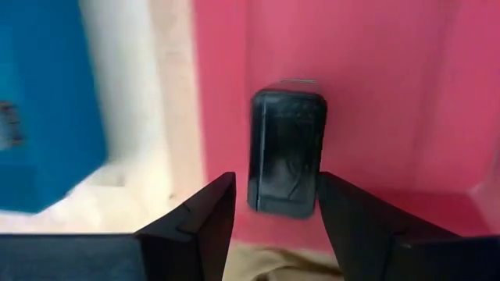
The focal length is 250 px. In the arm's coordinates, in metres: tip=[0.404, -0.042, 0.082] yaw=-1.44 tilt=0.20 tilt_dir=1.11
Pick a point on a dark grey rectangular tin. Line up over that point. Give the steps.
Dark grey rectangular tin: pixel (287, 152)
Where the gripper would land: (275, 186)
Offset right in the image ≈ 0.004 m
Offset up in the image ≈ 0.017 m
Image right, in the arm's axes = (cos(yaw), sin(yaw)) = (cos(-1.44), sin(-1.44)) = (0.130, -0.991)
Image up, in the arm's axes = (-sin(yaw), cos(yaw)) = (0.991, 0.130)
Move = offset right · image right + offset up · image up = 0.004 · (0.130, -0.991) + 0.017 · (0.991, 0.130) = (0.017, -0.002) m
Goal = tip + move = (0.404, -0.042) + (0.017, -0.002) = (0.421, -0.044) m
Length of the move = √(0.017² + (-0.002)²) = 0.017 m
Lined up before moving (within 0.02 m)? 0.017 < 0.02, so yes
